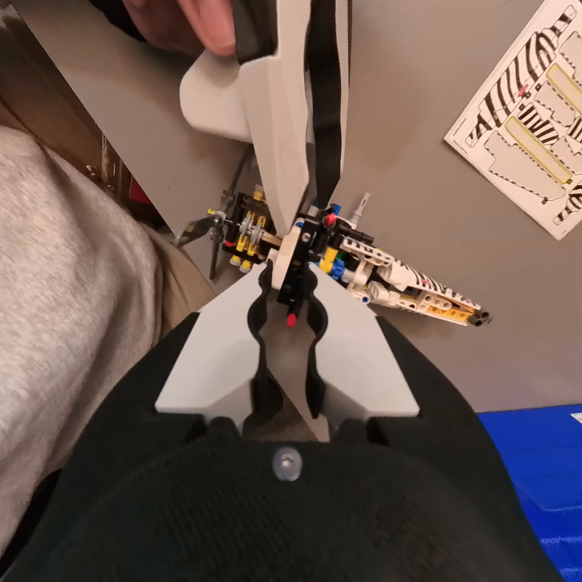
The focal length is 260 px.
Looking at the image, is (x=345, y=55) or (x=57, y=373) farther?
(x=57, y=373)

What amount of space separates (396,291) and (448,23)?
173 mm

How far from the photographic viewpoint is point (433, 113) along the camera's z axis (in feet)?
0.59

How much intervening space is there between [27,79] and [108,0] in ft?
0.61

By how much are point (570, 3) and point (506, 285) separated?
0.638 ft

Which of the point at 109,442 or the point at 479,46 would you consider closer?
the point at 109,442

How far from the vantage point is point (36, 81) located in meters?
0.23

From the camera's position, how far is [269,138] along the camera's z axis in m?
0.09

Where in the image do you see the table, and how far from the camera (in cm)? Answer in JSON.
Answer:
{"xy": [413, 79], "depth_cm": 17.1}

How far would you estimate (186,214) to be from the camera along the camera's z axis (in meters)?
0.20

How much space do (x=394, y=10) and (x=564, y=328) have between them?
12.60 inches

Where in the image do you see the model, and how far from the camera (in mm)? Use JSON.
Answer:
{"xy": [413, 284], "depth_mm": 175}

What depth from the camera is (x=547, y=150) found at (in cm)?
19.3

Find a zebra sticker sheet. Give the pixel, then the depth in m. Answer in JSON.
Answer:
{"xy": [529, 112], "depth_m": 0.182}

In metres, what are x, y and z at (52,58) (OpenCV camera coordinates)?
(-0.149, -0.146, 0.157)

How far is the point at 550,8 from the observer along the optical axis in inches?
6.23

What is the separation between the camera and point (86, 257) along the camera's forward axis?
0.665 ft

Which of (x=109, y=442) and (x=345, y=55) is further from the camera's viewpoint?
(x=345, y=55)

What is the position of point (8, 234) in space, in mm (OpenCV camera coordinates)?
(-187, -38, 168)

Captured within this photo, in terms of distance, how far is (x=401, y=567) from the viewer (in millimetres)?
39
